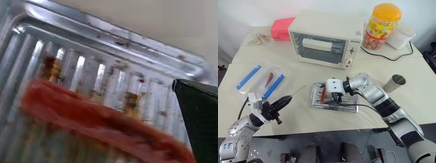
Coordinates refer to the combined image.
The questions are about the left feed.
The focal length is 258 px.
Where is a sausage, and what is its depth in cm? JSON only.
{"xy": [111, 128], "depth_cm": 13.3}
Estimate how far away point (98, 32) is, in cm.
15.4
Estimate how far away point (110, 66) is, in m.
0.155
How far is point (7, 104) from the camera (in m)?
0.131
